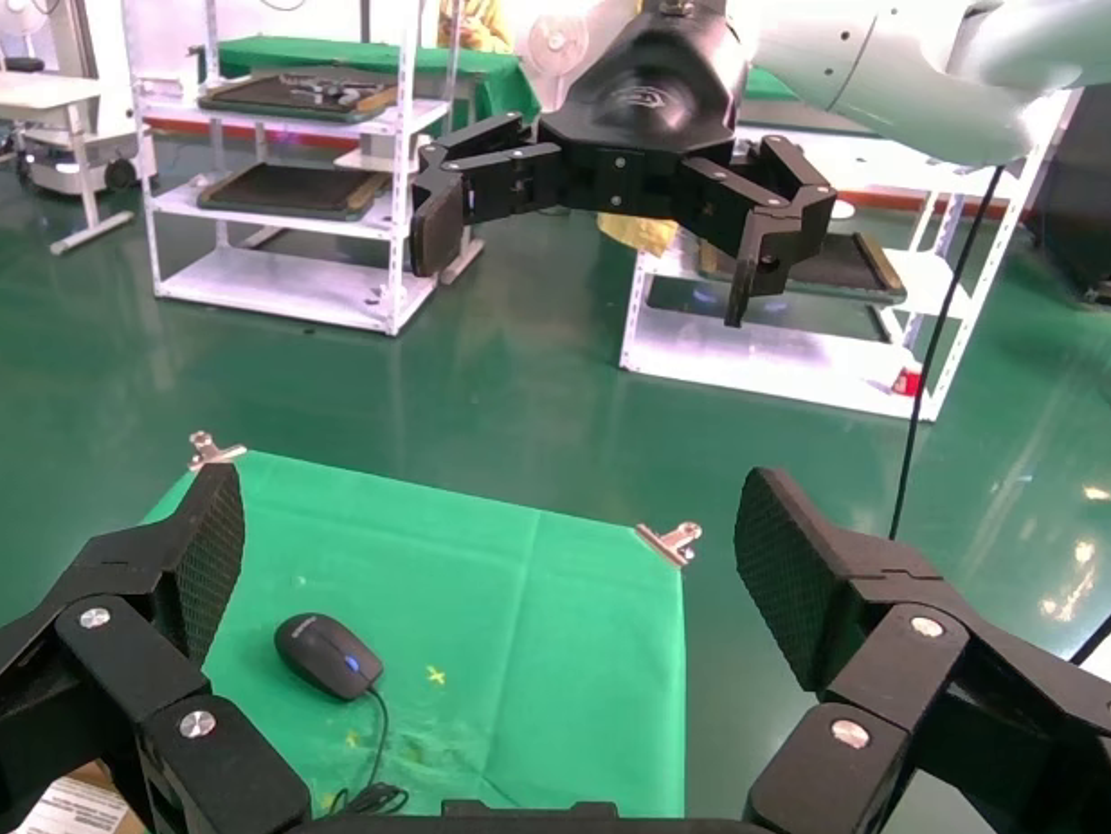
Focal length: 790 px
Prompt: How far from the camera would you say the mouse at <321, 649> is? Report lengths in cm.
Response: 67.0 cm

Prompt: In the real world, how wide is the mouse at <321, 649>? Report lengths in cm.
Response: 5.5 cm

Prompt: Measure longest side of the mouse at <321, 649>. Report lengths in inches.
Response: 3.6 in

